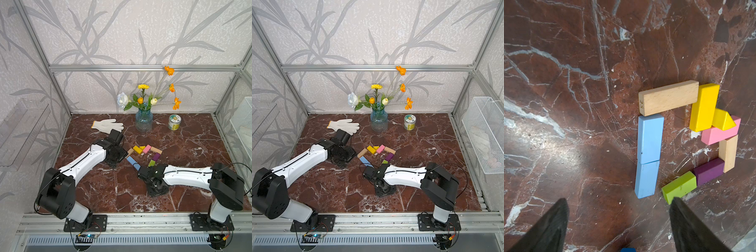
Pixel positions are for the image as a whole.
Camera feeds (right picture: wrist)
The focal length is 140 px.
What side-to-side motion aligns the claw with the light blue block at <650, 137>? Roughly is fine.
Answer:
Looks like 39 mm to the right.
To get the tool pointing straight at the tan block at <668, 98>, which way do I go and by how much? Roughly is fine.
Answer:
Go 58 mm to the right and 39 mm up.
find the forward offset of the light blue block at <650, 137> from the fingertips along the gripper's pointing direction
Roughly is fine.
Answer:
That'd be 92 mm.
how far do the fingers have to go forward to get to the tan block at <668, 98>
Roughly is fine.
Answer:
About 101 mm along the axis.
